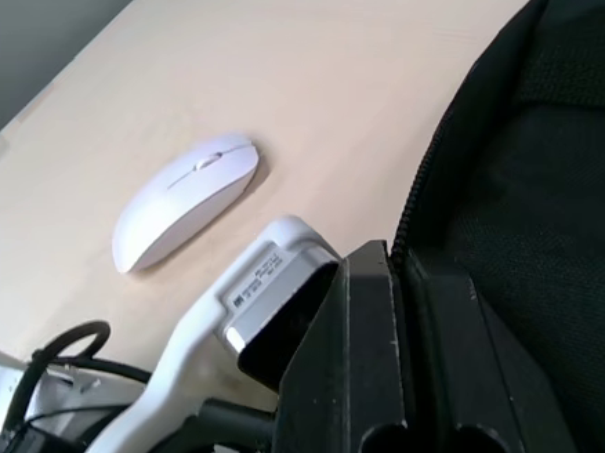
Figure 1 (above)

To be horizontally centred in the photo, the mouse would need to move right.
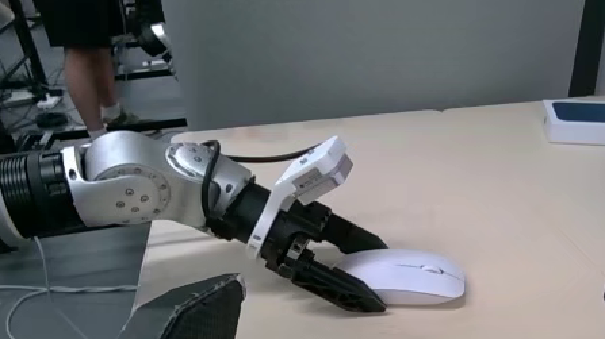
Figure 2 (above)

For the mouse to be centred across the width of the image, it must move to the left.
